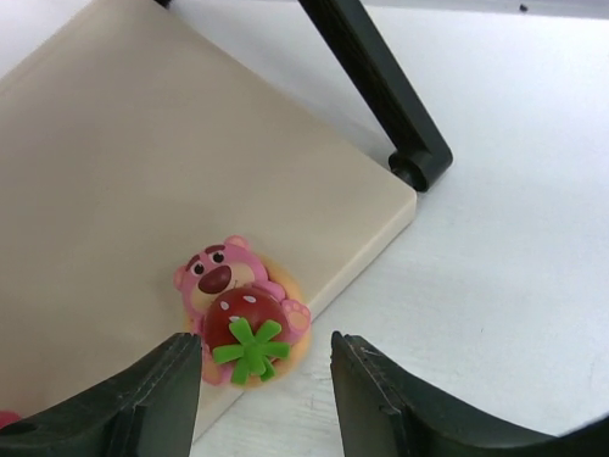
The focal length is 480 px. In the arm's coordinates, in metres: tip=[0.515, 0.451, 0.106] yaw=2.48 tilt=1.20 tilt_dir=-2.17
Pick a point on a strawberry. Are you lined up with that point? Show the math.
Strawberry: at (240, 313)
Spot straight below the gripper: (266, 331)
Offset right in the image ≈ -0.009 m
Offset up in the image ≈ 0.006 m
Image right, in the arm's axes = (cos(yaw), sin(yaw)) = (cos(2.48), sin(2.48)) = (-0.789, 0.614)
Image up, in the arm's axes = (-sin(yaw), cos(yaw)) = (-0.614, -0.789)
Move = offset right × image right + offset up × image up = -0.009 × (-0.789, 0.614) + 0.006 × (-0.614, -0.789) = (0.003, -0.010) m
New position = tip + move = (0.515, 0.451) + (0.003, -0.010) = (0.518, 0.441) m
Distance to move = √(0.003² + (-0.010)²) = 0.010 m
Lined up (within 0.02 m)? 0.010 < 0.02, so yes
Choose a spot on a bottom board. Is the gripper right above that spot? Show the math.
Bottom board: at (100, 191)
Spot straight below the gripper: (266, 331)
Offset right in the image ≈ -0.099 m
Offset up in the image ≈ 0.089 m
Image right, in the arm's axes = (cos(yaw), sin(yaw)) = (cos(2.48), sin(2.48)) = (-0.789, 0.614)
Image up, in the arm's axes = (-sin(yaw), cos(yaw)) = (-0.614, -0.789)
Move = offset right × image right + offset up × image up = -0.099 × (-0.789, 0.614) + 0.089 × (-0.614, -0.789) = (0.023, -0.131) m
New position = tip + move = (0.515, 0.451) + (0.023, -0.131) = (0.538, 0.320) m
Distance to move = √(0.023² + (-0.131)²) = 0.133 m
Lined up (within 0.02 m)? 0.133 ≥ 0.02, so no
